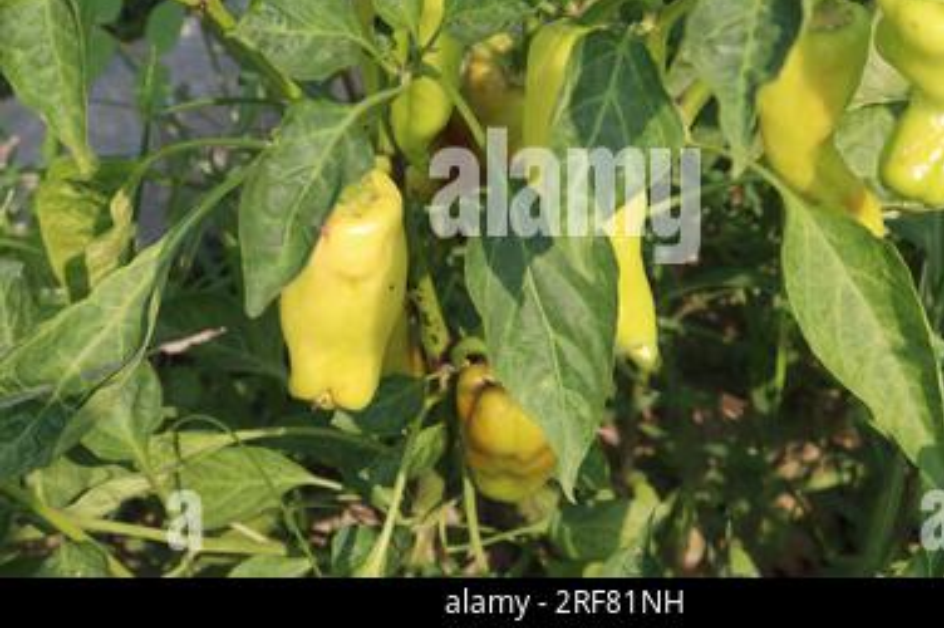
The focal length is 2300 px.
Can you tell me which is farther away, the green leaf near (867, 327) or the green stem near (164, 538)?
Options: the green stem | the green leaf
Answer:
the green stem
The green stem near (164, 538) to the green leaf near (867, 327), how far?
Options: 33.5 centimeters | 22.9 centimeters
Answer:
33.5 centimeters
